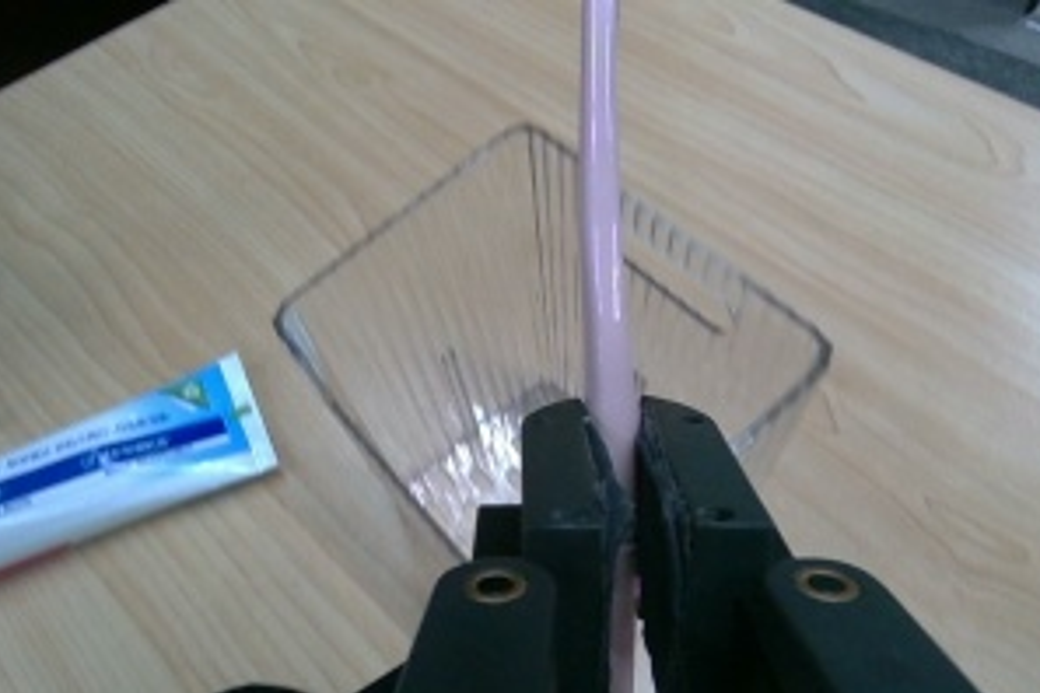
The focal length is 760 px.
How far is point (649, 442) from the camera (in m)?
0.100
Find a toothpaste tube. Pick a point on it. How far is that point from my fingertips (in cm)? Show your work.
Where the fingertips would meet: at (605, 463), depth: about 11.2 cm
Toothpaste tube: at (176, 446), depth: about 28.4 cm
Ahead = object depth - fingertip depth = 28.4 - 11.2 = 17.2 cm
Right of the fingertips: about -14.7 cm
Down from the fingertips: about 0.4 cm
Total distance = sqrt(ahead^2 + right^2 + down^2) = sqrt(17.2^2 + (-14.7)^2 + 0.4^2) = 22.6 cm
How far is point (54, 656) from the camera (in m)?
0.264
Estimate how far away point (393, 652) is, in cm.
25.5
